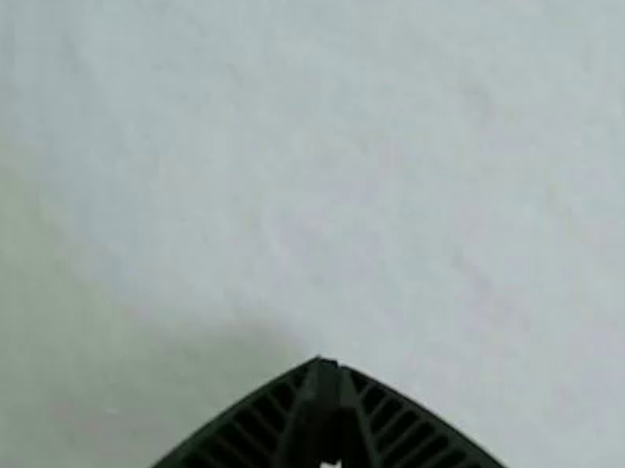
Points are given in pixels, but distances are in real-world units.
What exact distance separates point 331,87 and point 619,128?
59 mm

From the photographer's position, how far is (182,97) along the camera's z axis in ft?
0.51

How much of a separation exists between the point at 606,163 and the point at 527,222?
2.0 centimetres

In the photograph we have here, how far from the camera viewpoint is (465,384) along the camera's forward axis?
13.5 centimetres

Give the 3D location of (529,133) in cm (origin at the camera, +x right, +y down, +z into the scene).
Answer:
(4.4, -2.0, 14.3)

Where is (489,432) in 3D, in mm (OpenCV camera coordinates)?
(34, 38, 133)

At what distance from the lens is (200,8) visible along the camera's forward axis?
0.16 m

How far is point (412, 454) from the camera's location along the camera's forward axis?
0.316ft

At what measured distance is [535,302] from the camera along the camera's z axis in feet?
0.45

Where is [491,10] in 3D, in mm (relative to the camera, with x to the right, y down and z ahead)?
(37, -46, 149)

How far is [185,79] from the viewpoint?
15.6 centimetres

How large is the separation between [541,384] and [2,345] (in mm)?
108

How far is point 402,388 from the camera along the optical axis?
0.14m

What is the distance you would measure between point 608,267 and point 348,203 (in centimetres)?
5.3

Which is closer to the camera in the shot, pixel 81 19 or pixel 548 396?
pixel 548 396

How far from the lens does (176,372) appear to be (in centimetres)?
14.4

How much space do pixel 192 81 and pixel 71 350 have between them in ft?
0.20

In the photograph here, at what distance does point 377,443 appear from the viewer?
0.331 feet

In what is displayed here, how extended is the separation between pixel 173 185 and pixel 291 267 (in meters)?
0.03

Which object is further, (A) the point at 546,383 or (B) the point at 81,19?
(B) the point at 81,19
